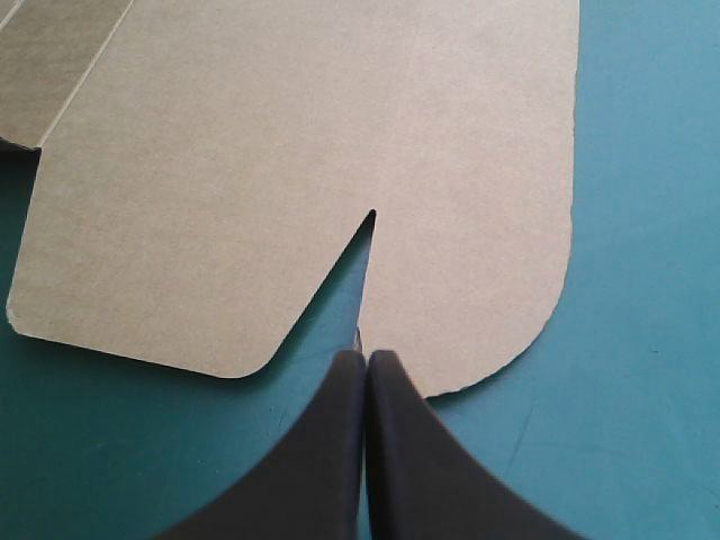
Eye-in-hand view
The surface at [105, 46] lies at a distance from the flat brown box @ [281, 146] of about 136 millimetres.
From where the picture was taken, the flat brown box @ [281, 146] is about 308 millimetres away.
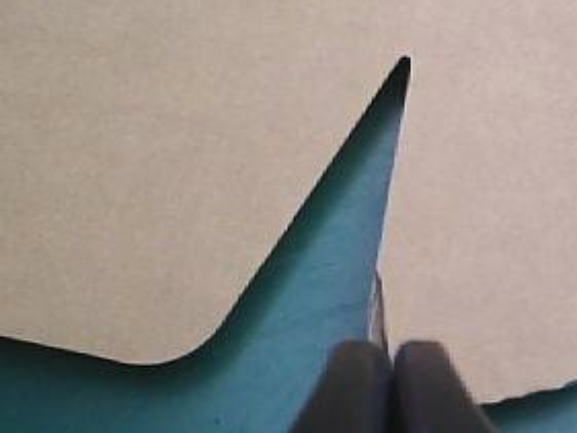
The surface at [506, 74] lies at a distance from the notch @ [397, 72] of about 31 millimetres.
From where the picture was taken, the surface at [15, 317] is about 258 millimetres away.
